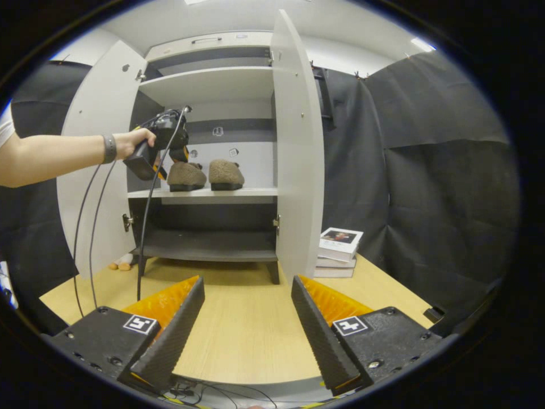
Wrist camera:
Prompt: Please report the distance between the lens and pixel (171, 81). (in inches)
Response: The distance between the lens and pixel (171, 81) is 16.5in.

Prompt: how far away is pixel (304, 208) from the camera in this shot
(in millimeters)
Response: Along the camera's viewing axis, pixel (304, 208) is 276mm out.

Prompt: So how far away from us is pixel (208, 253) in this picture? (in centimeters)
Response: The camera sees pixel (208, 253) at a depth of 47.1cm.

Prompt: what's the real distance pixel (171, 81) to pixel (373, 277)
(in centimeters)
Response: The distance of pixel (171, 81) from pixel (373, 277) is about 105.5cm.

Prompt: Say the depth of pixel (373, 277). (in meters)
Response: Pixel (373, 277) has a depth from the camera of 0.527m.

